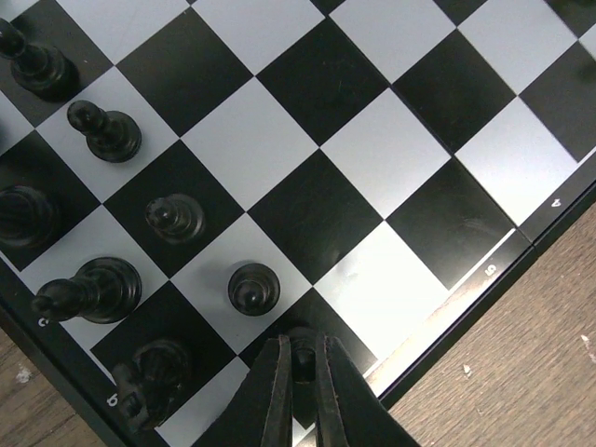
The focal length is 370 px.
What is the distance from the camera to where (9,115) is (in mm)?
112

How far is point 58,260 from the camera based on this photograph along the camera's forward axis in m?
0.110

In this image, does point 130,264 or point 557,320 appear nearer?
point 130,264

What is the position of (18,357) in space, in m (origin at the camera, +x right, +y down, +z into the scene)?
(-0.097, 0.044, 0.123)

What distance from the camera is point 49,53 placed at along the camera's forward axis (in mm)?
108

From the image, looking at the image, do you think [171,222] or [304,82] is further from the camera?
[304,82]

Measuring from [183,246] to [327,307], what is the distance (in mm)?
49

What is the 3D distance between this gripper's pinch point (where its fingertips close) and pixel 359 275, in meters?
0.034

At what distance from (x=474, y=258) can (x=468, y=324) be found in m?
0.022

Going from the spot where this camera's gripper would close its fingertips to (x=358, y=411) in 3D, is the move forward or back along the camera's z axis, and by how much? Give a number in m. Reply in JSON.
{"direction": "back", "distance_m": 0.036}

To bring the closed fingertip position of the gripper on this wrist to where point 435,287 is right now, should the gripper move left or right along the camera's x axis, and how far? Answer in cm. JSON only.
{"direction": "right", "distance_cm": 4.3}

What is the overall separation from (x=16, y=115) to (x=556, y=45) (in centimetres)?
18.1

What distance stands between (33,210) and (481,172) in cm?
13.9

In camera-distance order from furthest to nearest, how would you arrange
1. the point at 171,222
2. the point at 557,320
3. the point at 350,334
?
the point at 557,320
the point at 350,334
the point at 171,222

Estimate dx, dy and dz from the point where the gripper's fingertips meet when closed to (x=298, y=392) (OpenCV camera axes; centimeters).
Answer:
(-0.2, 1.7, 1.7)

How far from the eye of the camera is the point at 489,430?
13.2 cm

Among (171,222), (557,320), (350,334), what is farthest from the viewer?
(557,320)

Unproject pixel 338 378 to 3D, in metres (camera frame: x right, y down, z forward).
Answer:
(0.007, 0.029, 0.070)

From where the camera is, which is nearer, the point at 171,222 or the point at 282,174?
the point at 171,222

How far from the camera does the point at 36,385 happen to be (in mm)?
123

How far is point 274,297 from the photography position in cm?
10.7

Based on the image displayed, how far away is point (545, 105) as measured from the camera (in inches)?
4.93

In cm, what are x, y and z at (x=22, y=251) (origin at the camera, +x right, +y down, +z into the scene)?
(-8.5, 0.8, 11.0)

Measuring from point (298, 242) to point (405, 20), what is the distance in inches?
3.31

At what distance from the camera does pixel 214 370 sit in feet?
0.367

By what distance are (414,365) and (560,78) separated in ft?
0.364

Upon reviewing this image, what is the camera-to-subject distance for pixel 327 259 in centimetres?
11.6
